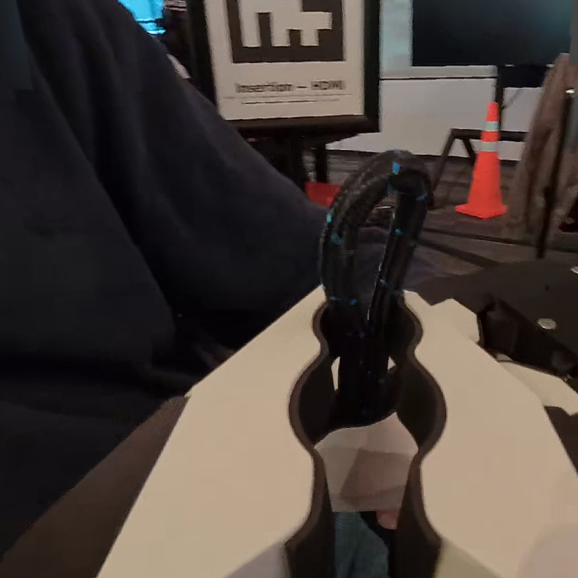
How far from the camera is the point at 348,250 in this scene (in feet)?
0.347

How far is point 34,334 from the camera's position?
29.4 centimetres

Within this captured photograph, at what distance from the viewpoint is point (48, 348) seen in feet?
0.978

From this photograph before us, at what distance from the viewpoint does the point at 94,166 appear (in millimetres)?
356

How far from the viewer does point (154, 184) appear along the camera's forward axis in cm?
37.9

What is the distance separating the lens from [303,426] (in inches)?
3.84

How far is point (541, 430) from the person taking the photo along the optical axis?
0.081m
